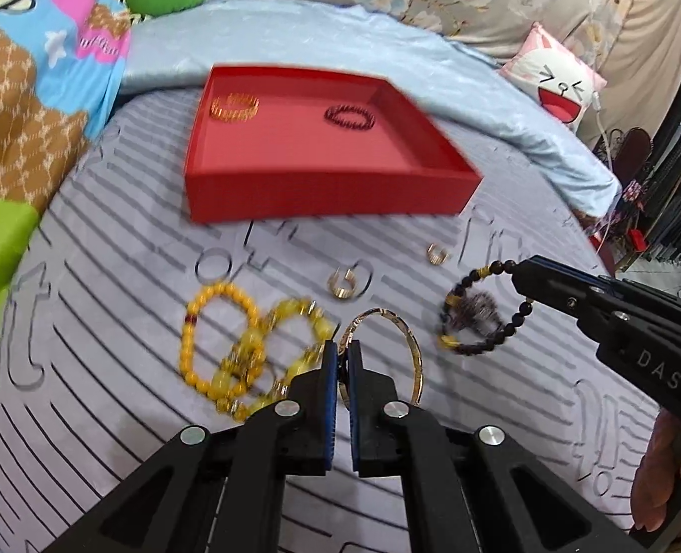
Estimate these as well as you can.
Input: Say which is more distant from the camera: pixel 283,135 or pixel 417,16.
Output: pixel 417,16
Input: distance camera pixel 270,52
Answer in centimetres.
Output: 37.1 centimeters
Input: In the actual world, pixel 417,16 is how far from pixel 241,245 in centimetres?
Output: 121.2 centimeters
Input: So how far away from us is pixel 320,113 in this picture in centimetres?
Output: 34.5 centimeters
Input: How distant is pixel 270,52 from pixel 320,113 in centimetres?
Output: 16.4 centimeters
Input: For my depth test, please say which of pixel 241,245 and pixel 463,76 is the farther object.
Output: pixel 463,76
Input: Work out how far pixel 509,421 is from pixel 283,135. Answer in centimetres.
Output: 33.4 centimeters
Input: Can you tell how far pixel 509,421 is from the camera in centimetres?
Output: 17.5 centimeters
